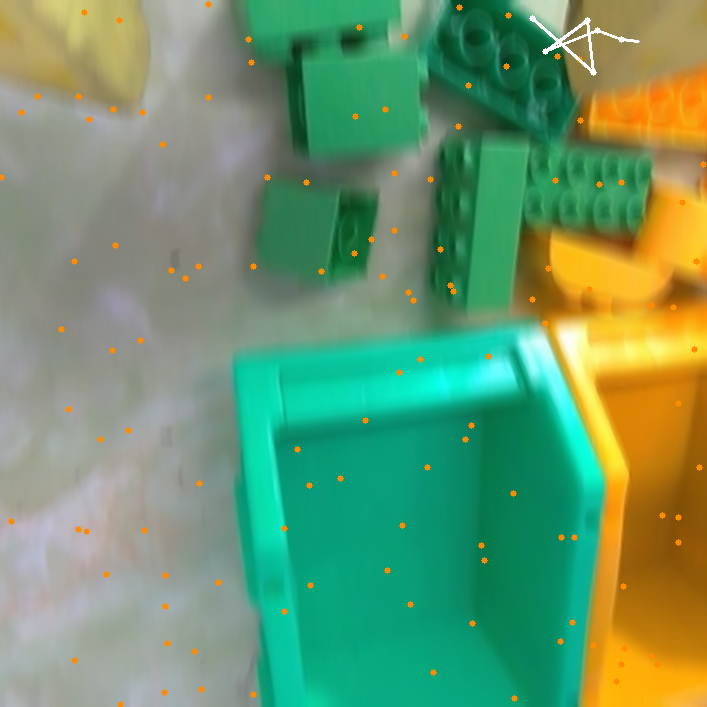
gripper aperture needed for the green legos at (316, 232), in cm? 4.2 centimetres.
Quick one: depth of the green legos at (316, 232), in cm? 21.8 centimetres.
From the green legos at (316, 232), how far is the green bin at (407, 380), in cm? 6.3 centimetres.
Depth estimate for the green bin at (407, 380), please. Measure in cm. 23.5 centimetres.
